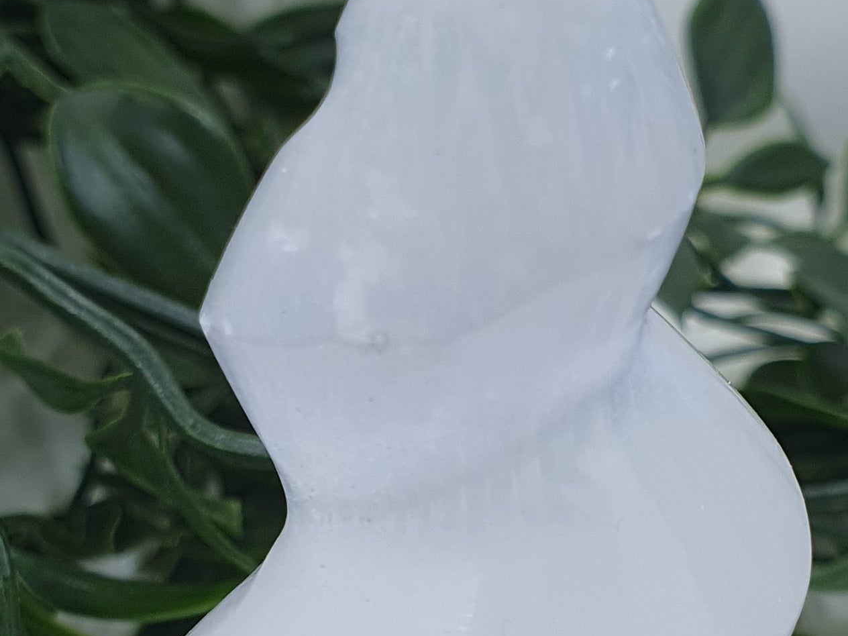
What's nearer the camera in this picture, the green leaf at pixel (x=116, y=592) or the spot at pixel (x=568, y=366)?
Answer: spot at pixel (x=568, y=366)
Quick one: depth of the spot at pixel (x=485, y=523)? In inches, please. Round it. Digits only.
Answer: 8
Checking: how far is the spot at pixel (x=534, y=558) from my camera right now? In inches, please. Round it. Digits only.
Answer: 8
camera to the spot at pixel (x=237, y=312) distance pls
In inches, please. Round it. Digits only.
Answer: 8
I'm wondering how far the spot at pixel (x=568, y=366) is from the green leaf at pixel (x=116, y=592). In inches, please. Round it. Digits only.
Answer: 3
